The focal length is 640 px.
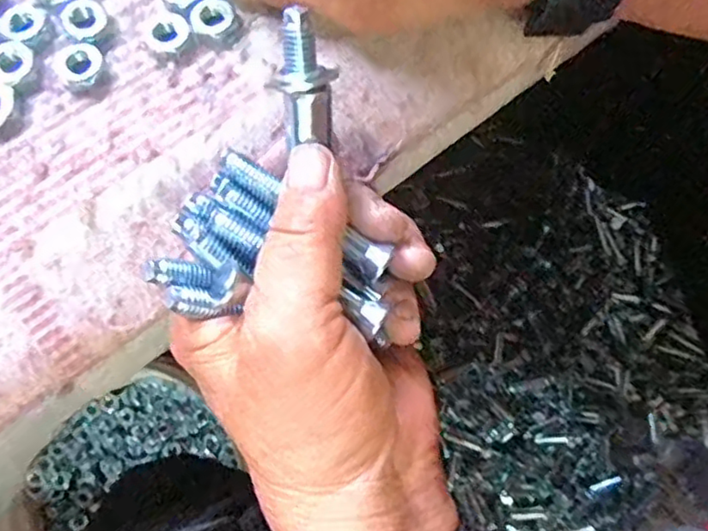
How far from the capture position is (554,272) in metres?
0.62

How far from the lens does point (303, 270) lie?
0.17m

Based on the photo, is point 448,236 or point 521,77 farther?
point 448,236

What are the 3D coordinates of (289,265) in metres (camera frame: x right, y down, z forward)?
(-0.017, 0.000, 0.166)

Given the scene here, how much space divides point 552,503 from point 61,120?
570 mm

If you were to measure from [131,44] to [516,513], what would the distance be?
568 millimetres

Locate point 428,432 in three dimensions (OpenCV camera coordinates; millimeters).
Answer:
(23, 51, 198)

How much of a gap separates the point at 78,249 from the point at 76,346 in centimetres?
3.1

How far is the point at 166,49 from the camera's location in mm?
230

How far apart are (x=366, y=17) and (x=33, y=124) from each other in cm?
12.2

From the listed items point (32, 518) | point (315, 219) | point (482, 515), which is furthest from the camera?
point (482, 515)

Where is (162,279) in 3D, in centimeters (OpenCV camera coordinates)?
(-5.4, 0.4, 18.0)

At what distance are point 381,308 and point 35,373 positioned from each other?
11.0cm

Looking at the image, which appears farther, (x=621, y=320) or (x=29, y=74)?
(x=621, y=320)

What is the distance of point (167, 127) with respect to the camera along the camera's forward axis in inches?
8.72

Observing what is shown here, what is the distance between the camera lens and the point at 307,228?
16.9cm

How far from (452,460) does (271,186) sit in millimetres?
499

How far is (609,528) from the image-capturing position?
622mm

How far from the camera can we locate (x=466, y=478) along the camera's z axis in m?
0.62

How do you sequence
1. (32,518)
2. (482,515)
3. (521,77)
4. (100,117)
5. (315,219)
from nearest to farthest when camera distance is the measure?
(315,219) → (100,117) → (521,77) → (32,518) → (482,515)

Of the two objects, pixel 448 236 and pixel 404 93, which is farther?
pixel 448 236

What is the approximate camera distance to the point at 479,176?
0.68 meters

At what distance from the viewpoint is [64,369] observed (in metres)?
0.20
